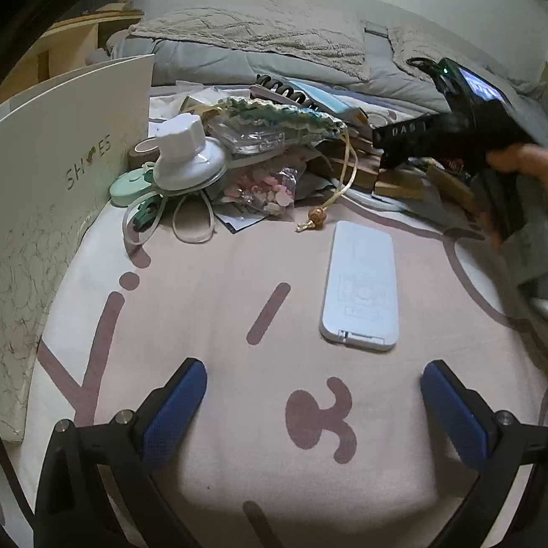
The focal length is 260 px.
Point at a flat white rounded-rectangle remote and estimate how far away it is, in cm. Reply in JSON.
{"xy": [361, 285], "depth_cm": 13.7}
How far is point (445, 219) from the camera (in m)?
0.202
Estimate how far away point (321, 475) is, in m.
0.081
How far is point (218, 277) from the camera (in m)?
0.129
